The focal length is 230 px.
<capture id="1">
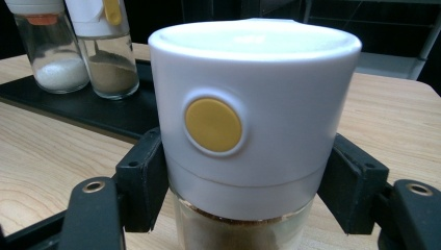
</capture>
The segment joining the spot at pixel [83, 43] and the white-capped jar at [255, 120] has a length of 28.3 centimetres.
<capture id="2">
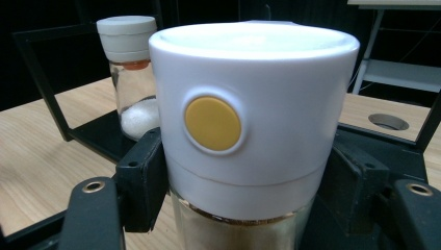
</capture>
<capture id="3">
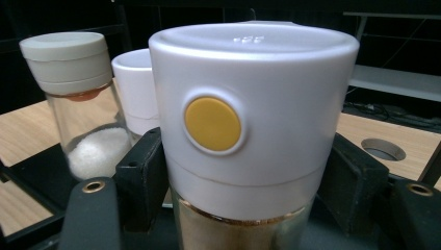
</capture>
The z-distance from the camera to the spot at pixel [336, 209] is 7.5 centimetres.
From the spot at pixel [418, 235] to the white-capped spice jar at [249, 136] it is 4.1 centimetres.
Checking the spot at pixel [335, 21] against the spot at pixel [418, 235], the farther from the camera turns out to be the spot at pixel [335, 21].
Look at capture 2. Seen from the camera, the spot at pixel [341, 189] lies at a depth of 7.1 centimetres.
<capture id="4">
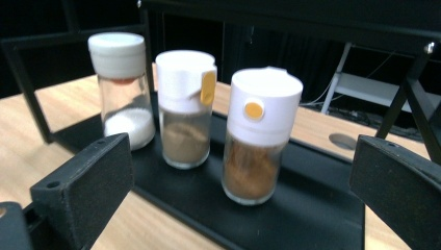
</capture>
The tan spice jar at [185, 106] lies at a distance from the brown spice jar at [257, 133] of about 8.0 centimetres.
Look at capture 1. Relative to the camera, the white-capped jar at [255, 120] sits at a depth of 4.3 centimetres.
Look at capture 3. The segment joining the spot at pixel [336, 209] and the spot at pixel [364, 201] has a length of 1.1 centimetres.
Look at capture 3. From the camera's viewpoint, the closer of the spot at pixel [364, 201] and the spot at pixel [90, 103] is the spot at pixel [364, 201].
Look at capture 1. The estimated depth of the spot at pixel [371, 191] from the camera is 6.5 centimetres.
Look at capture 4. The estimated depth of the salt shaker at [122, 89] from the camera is 25.2 centimetres.
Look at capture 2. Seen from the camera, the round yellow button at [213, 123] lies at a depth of 4.5 centimetres.
